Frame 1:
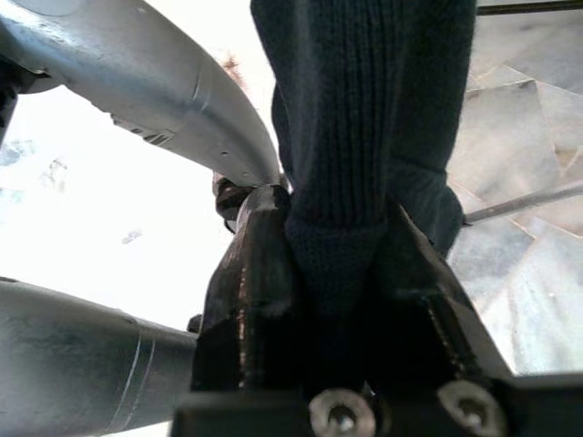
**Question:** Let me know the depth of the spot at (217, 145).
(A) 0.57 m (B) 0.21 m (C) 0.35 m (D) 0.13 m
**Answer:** C

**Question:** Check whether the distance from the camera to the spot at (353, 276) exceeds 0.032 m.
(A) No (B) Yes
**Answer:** B

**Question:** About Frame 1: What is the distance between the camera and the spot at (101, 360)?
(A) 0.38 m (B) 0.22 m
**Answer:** B

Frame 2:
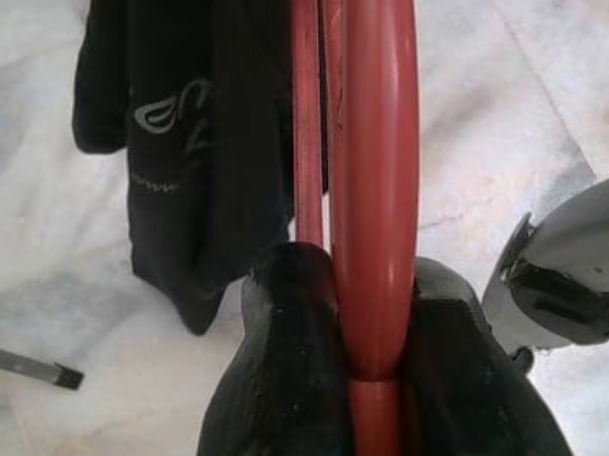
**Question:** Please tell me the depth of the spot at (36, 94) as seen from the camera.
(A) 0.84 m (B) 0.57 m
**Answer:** A

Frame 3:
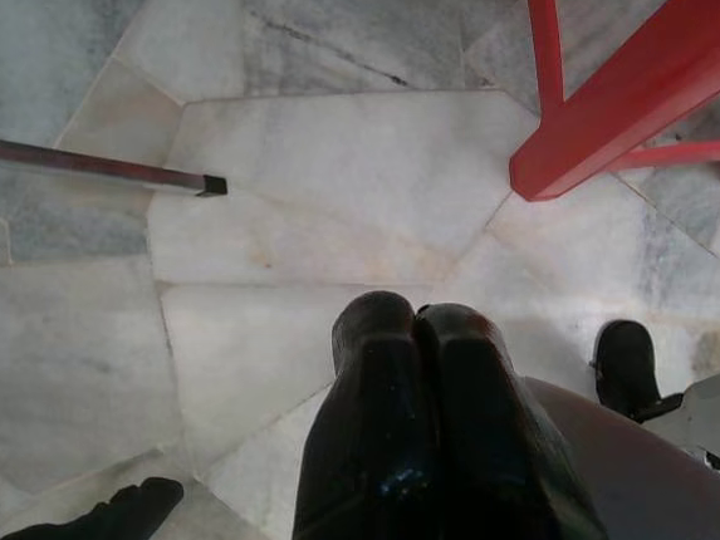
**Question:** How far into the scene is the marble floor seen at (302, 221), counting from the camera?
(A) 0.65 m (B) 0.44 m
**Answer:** A

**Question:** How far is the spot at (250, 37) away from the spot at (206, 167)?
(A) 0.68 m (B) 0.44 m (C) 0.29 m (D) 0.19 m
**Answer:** D

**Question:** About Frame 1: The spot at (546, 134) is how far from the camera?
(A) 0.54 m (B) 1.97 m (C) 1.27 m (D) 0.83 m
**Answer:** D

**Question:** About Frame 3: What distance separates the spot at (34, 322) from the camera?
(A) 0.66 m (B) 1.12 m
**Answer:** A

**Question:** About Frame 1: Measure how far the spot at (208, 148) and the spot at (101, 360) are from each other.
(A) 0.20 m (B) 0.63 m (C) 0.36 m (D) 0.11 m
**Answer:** A

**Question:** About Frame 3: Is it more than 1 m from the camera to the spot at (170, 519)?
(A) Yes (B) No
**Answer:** B

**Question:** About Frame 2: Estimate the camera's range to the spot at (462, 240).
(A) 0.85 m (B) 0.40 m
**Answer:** A

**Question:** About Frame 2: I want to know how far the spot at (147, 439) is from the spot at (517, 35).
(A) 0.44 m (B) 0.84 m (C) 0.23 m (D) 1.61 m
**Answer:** B

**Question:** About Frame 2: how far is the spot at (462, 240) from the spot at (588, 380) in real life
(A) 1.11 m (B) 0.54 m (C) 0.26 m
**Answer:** C

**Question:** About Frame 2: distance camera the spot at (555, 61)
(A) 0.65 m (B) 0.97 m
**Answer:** B

